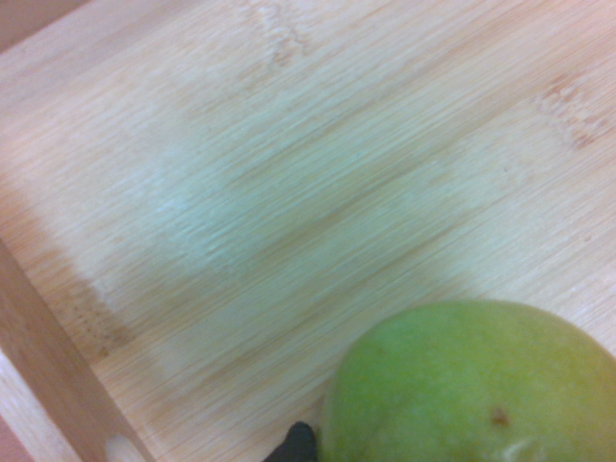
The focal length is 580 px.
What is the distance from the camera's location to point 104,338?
14.0 centimetres

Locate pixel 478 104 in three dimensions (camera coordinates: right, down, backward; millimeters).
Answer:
(42, -30, -146)

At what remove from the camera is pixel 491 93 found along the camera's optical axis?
146 millimetres

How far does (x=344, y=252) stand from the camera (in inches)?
5.67

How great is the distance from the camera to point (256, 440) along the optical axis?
143 mm

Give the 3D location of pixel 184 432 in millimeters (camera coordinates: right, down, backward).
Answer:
(-30, 50, -142)

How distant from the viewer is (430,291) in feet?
0.478

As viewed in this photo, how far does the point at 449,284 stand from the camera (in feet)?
0.480

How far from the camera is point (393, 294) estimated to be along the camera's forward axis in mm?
145

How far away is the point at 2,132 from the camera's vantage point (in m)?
0.135

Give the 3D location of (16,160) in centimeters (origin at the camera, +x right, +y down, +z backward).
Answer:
(-6.7, -1.5, -13.6)

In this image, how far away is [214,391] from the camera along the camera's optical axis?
0.142 meters
